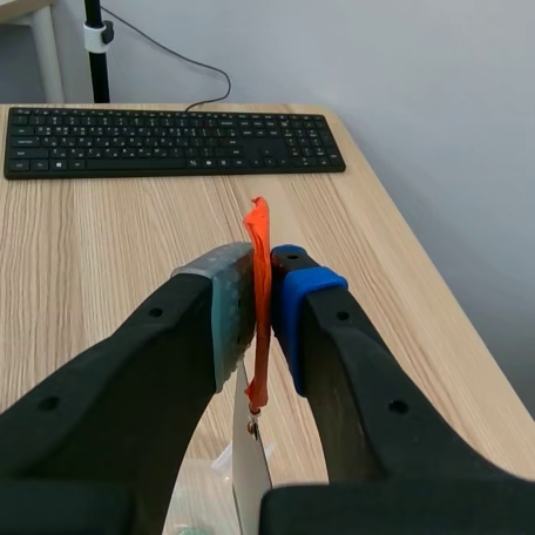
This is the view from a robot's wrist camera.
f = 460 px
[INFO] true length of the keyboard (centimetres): 41.2
